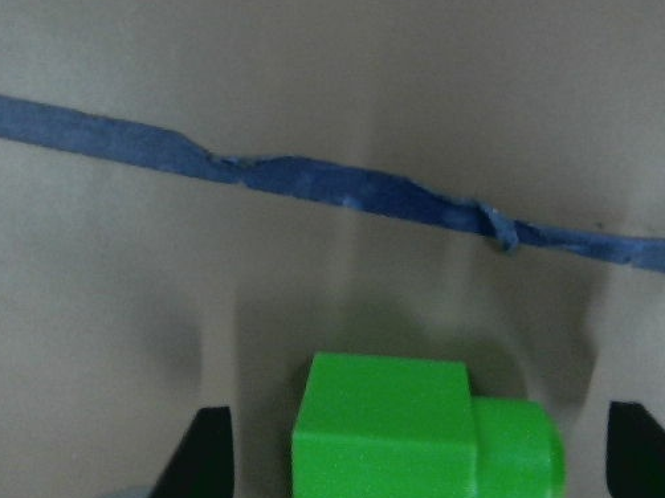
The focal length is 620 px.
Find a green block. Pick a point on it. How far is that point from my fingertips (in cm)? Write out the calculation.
Where the fingertips would meet: at (416, 419), depth ≈ 16.0 cm
Green block: at (392, 436), depth ≈ 12.3 cm
Ahead = object depth − fingertip depth = 12.3 − 16.0 = -3.7 cm
Right of the fingertips ≈ -0.7 cm
Down from the fingertips ≈ -1.0 cm
Total distance = √(ahead² + right² + down²) = √((-3.7)² + (-0.7)² + (-1.0)²) = 3.9 cm
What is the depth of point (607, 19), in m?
0.12
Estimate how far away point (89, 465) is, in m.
0.17
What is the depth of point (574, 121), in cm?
13.1
